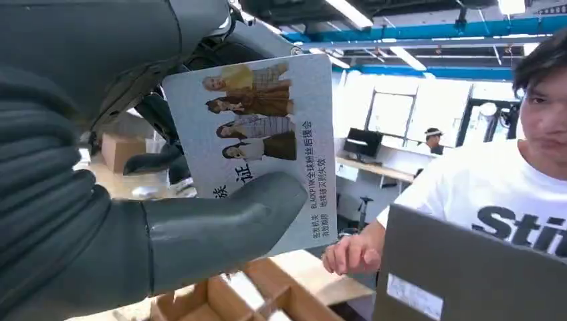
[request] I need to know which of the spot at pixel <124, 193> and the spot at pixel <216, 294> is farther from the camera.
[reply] The spot at pixel <124, 193>.
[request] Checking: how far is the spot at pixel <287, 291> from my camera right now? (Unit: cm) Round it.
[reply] Approx. 34 centimetres.
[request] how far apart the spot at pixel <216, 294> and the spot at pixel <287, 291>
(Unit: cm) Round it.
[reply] Approx. 10 centimetres.
